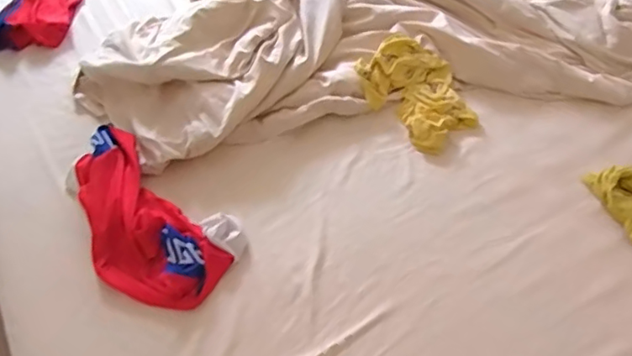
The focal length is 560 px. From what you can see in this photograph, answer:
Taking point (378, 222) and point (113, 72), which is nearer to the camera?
point (378, 222)

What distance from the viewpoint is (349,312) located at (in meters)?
0.925

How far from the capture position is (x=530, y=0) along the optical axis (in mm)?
1312

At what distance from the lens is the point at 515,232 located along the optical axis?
40.16 inches

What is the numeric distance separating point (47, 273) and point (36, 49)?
0.633m

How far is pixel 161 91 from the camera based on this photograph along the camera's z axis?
1.159 metres

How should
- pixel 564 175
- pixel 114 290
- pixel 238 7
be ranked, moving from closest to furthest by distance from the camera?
pixel 114 290
pixel 564 175
pixel 238 7

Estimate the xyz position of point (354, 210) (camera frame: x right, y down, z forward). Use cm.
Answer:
(7.1, 6.0, 104.1)

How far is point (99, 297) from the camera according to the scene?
95.1cm

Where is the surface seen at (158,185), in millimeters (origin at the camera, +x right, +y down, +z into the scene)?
(-296, 15, 1056)

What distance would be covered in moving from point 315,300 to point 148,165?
0.405 meters

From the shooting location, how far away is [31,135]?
3.878 feet

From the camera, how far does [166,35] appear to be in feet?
3.933

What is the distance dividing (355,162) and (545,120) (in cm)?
40.4

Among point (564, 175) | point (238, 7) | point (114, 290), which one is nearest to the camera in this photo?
point (114, 290)

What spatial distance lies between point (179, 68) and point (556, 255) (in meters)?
0.801

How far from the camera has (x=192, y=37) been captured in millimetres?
1160

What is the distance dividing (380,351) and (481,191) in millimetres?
374

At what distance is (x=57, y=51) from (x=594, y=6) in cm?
124.5

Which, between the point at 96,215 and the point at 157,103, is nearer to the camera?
the point at 96,215

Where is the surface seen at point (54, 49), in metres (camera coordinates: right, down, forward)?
(-0.626, -0.309, 1.347)

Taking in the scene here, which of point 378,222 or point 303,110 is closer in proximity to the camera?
point 378,222

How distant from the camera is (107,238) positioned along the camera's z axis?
97.7cm
